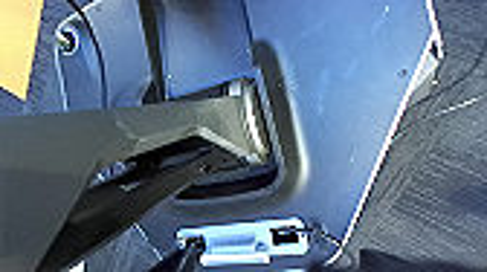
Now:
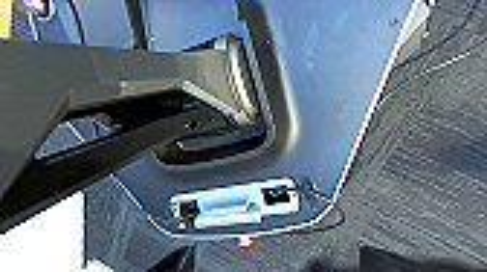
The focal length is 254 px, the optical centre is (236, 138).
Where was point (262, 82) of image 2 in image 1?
[273, 123]
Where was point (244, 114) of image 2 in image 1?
[256, 155]
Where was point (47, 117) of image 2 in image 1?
[83, 181]
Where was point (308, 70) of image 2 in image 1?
[319, 114]
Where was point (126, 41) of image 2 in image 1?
[143, 77]
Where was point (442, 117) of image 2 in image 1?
[452, 158]
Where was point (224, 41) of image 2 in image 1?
[239, 85]
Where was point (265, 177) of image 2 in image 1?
[274, 216]
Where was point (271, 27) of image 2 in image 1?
[282, 70]
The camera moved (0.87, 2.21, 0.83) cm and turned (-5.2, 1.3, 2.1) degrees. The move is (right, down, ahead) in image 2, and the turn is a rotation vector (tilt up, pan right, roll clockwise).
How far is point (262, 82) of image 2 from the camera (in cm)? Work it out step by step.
Match in image 1: (273, 123)
Lens distortion: small
Without the rotation = (273, 123) rotated by (5.2, -1.3, -2.1) degrees = (266, 99)
Disparity in y = 99 - 82 = 17 px
Pixels from centre = 99 - 138 = -39 px
Depth = (focal length · move down - pixels from centre · move ahead) / disparity = (254 · 2.21 - (-39) · 0.83) / 17 = (561.34 - (-32.37)) / 17 = 593.71 / 17 = 34.9 cm
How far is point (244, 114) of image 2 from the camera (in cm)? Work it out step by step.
Match in image 1: (256, 155)
Lens distortion: small
Without the rotation = (256, 155) rotated by (5.2, -1.3, -2.1) degrees = (250, 131)
Disparity in y = 131 - 114 = 17 px
Pixels from centre = 131 - 138 = -7 px
Depth = (focal length · move down - pixels from centre · move ahead) / disparity = (254 · 2.21 - (-7) · 0.83) / 17 = (561.34 - (-5.81)) / 17 = 567.15 / 17 = 33.4 cm
